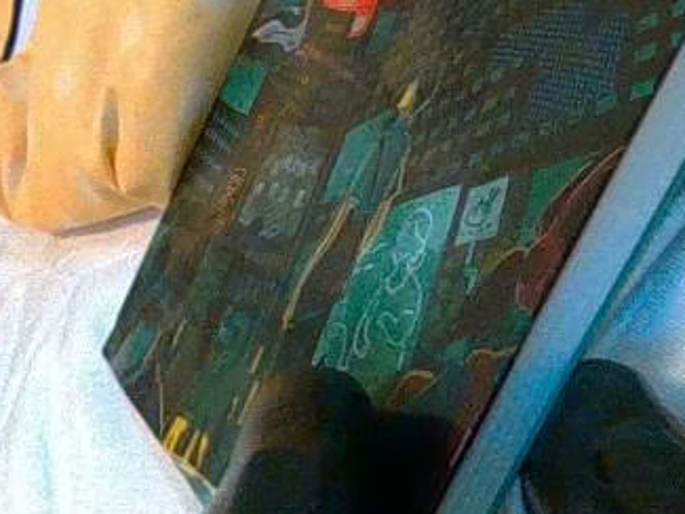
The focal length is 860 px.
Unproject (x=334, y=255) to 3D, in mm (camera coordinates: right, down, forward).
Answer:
(-1, 0, 144)

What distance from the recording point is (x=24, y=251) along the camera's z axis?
10.66 inches

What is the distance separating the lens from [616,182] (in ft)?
0.302

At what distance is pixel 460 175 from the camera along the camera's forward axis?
0.117m

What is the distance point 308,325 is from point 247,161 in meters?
0.059

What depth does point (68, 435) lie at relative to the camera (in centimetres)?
21.3

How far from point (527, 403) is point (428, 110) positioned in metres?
0.057

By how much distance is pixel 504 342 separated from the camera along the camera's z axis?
9.3cm

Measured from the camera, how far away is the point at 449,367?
0.100 metres

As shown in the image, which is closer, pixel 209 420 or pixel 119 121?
pixel 209 420

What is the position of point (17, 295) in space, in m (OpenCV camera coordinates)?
(-0.097, 0.012, 0.260)

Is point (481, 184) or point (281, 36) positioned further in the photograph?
point (281, 36)

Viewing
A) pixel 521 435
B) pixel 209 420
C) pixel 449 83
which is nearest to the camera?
pixel 521 435

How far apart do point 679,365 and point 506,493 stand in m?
0.025

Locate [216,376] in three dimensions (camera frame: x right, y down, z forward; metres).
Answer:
(-0.025, 0.024, 0.169)

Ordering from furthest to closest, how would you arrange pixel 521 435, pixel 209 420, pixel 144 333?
pixel 144 333 > pixel 209 420 > pixel 521 435

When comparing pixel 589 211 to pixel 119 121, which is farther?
pixel 119 121

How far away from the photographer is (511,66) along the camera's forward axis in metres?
0.116

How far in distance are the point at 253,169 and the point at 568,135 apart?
0.097 metres

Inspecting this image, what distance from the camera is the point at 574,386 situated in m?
0.093

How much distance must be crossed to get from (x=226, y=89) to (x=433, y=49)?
0.073 m

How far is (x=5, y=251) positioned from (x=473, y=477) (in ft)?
0.739

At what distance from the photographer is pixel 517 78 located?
0.372ft
